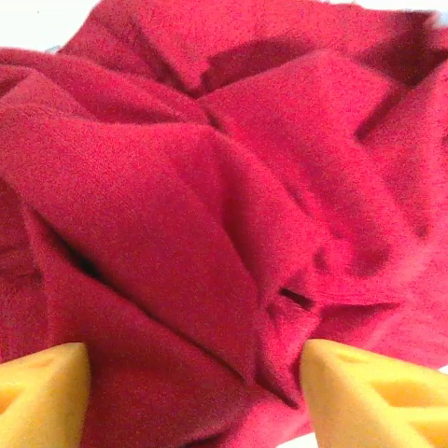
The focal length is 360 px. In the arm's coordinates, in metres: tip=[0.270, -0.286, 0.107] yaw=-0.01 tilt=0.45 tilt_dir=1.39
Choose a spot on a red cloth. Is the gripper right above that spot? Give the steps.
Red cloth: pixel (224, 182)
Spot straight below the gripper: (195, 357)
Error right in the image ≈ 0.014 m
Error up in the image ≈ 0.048 m
Image right, in the arm's axes = (cos(yaw), sin(yaw)) = (cos(-0.01), sin(-0.01)) = (1.000, -0.010)
Image up, in the arm's axes = (-sin(yaw), cos(yaw)) = (0.010, 1.000)
Move = error right × image right + error up × image up = 0.014 × (1.000, -0.010) + 0.048 × (0.010, 1.000) = (0.014, 0.048) m
Target = tip + move = (0.270, -0.286) + (0.014, 0.048) = (0.284, -0.238) m
Distance to move = √(0.014² + 0.048²) = 0.050 m
Lined up (within 0.02 m)? 0.050 ≥ 0.02, so no
